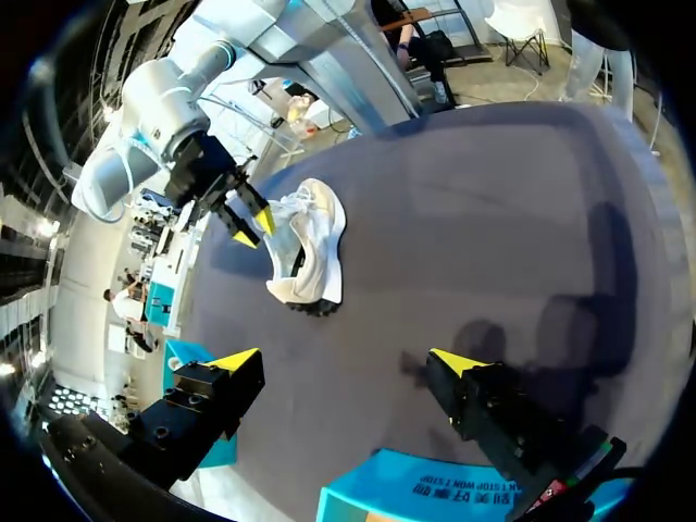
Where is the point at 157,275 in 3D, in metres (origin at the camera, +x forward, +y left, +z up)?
(2.813, 3.078, -0.155)

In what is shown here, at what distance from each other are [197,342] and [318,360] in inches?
24.76

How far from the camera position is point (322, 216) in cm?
41.4

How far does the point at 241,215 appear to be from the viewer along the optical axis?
0.761m

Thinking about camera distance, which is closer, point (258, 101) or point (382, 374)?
point (382, 374)

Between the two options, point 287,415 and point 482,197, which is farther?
point 287,415

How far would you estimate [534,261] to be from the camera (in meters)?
0.233

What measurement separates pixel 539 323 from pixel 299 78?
0.975 metres

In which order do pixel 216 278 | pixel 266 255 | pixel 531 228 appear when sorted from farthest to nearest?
pixel 216 278
pixel 266 255
pixel 531 228

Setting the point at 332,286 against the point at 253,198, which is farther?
the point at 332,286

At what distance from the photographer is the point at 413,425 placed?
0.255 m

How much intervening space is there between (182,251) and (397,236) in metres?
1.720

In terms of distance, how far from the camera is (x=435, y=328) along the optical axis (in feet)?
0.954

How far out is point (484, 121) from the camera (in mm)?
329

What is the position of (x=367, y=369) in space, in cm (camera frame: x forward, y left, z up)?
(32.8, -3.2, -15.8)

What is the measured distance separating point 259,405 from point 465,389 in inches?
20.39

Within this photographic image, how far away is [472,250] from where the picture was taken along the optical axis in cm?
29.3

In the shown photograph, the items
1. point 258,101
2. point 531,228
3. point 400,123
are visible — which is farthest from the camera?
point 258,101

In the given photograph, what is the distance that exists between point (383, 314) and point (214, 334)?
587mm

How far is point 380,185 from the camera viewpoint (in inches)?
16.90

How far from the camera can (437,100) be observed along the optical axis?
4.204ft

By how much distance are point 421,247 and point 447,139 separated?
23.4 centimetres

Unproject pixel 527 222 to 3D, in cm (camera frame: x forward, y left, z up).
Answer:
(25.0, -26.1, 6.3)
